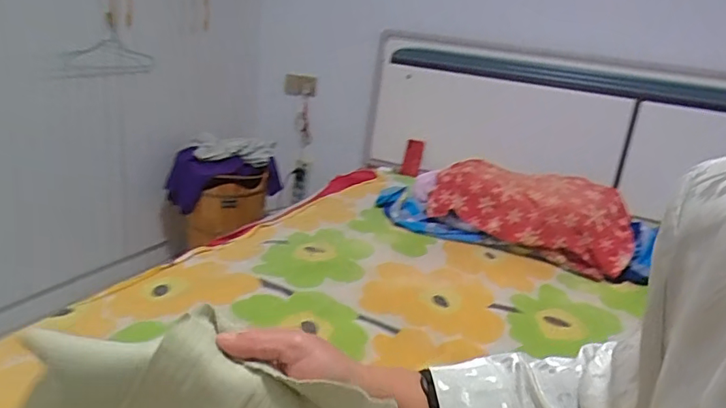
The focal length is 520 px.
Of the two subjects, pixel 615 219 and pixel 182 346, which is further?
pixel 615 219

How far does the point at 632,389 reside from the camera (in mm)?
269

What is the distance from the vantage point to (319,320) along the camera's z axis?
106.2 centimetres

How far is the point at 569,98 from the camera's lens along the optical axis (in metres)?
1.810

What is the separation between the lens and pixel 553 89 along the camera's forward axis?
1.830 m

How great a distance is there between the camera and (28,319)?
1.812m

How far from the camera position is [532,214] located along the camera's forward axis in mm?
1472

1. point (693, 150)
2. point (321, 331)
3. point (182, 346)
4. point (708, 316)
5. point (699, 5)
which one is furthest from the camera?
point (693, 150)

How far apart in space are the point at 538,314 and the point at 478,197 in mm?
462

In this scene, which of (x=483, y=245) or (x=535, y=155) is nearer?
(x=483, y=245)

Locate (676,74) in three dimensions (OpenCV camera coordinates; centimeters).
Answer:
(95.0, -39.2, 155.5)

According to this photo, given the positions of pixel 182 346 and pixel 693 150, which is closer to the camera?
pixel 182 346

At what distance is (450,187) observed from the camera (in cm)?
158.4

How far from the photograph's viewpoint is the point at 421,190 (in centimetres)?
174.6

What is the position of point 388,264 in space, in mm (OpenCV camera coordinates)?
(68, 160, 1369)

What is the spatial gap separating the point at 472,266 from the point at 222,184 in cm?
111.7

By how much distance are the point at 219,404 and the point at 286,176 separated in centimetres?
225.2

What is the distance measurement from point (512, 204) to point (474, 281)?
0.970ft

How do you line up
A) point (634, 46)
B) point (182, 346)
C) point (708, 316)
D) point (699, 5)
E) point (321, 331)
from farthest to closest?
point (634, 46) > point (699, 5) > point (321, 331) > point (182, 346) > point (708, 316)

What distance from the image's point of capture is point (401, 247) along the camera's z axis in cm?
150.3

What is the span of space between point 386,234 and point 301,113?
4.565 ft

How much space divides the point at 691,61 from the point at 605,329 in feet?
2.879

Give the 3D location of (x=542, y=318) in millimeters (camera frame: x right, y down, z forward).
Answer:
(408, 261, 1176)
